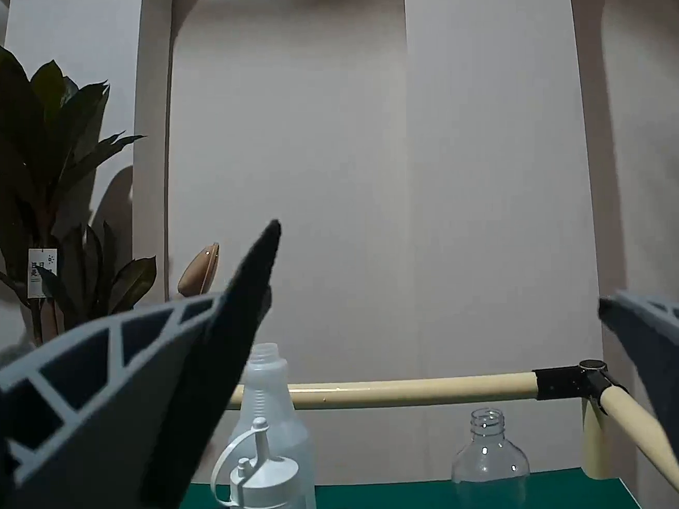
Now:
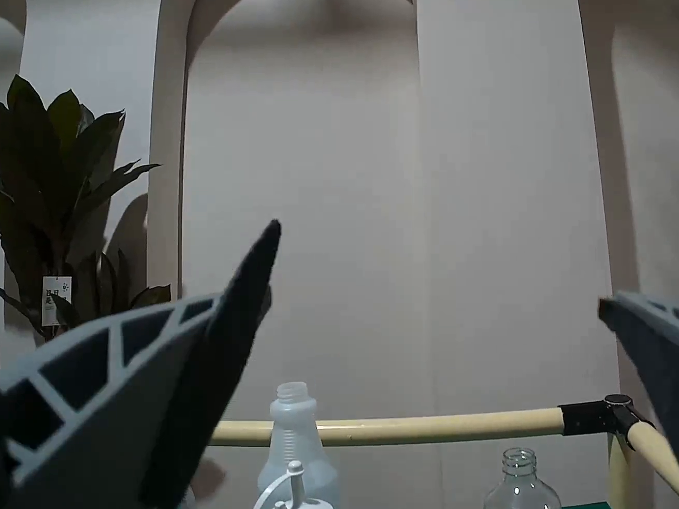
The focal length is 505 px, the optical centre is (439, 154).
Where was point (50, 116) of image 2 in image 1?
[33, 88]
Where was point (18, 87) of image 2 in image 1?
[1, 59]
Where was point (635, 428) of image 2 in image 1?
[608, 393]
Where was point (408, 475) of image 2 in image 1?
[394, 446]
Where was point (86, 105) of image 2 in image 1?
[70, 77]
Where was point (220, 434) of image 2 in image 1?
hidden
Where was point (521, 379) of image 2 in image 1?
[505, 351]
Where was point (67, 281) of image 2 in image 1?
[52, 253]
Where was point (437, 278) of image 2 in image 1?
[422, 251]
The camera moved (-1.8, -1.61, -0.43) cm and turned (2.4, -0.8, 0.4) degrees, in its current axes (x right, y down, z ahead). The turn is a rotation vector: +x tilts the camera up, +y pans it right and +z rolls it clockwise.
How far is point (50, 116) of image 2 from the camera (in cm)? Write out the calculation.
Match in image 1: (33, 88)
Lens distortion: too large to triangulate
Estimated depth ≈ 112.5 cm
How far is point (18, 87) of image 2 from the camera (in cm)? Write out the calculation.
Match in image 1: (1, 59)
Lens distortion: too large to triangulate
Estimated depth ≈ 107.5 cm
